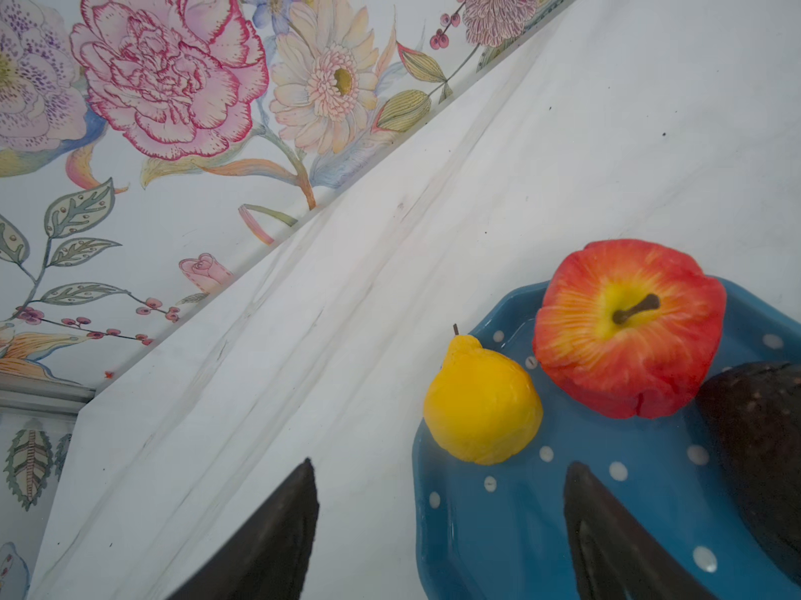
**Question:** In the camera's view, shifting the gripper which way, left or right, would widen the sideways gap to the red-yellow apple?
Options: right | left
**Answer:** left

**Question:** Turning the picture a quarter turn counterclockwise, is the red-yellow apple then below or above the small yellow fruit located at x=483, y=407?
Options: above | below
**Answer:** above

